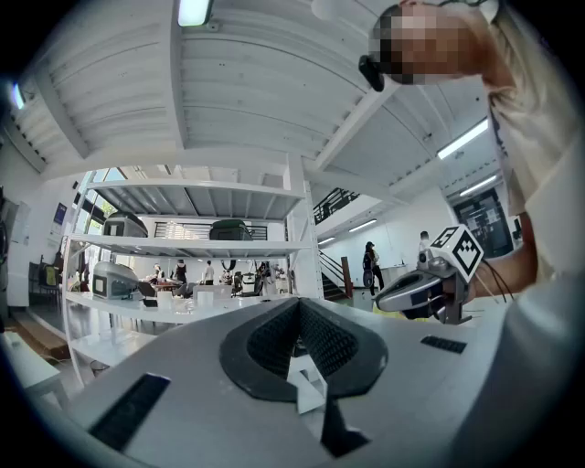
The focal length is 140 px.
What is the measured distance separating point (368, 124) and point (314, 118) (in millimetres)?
734

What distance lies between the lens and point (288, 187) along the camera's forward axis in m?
1.75

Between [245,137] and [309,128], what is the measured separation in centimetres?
83.4

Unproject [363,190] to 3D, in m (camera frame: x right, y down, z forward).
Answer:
(1.341, -0.827, 2.508)

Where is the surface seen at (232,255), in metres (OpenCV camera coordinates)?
(-0.613, 0.227, 1.273)

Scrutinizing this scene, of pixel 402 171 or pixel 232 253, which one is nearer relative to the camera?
pixel 232 253

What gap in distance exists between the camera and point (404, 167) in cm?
220.3

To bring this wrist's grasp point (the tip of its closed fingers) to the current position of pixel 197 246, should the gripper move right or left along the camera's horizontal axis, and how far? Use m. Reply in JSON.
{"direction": "left", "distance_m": 0.572}

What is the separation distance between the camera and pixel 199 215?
1268 mm

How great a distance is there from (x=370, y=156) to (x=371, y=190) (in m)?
0.79

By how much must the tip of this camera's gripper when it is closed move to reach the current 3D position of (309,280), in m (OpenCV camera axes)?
(0.139, 0.447, 1.284)

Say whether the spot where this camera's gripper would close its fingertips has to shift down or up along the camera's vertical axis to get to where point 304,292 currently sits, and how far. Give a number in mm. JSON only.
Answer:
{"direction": "down", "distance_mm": 552}

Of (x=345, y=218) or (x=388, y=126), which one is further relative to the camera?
(x=345, y=218)

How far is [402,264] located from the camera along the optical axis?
3348 millimetres

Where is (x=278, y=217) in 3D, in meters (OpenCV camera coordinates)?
(-0.196, -0.176, 1.573)

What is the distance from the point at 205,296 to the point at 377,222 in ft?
16.24

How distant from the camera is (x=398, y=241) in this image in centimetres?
358.7

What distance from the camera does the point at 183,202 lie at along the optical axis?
100.5 centimetres

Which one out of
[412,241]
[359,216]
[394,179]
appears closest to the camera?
[394,179]

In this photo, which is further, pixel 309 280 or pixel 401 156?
pixel 401 156

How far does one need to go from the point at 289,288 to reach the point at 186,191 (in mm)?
1280

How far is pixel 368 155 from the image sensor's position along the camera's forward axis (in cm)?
197.3

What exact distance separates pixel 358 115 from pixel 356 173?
4.341 ft

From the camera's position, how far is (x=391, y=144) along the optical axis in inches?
66.92

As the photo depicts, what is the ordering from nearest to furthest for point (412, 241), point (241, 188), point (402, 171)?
1. point (241, 188)
2. point (402, 171)
3. point (412, 241)

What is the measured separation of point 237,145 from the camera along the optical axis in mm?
1621

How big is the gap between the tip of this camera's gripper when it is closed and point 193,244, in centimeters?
83.9
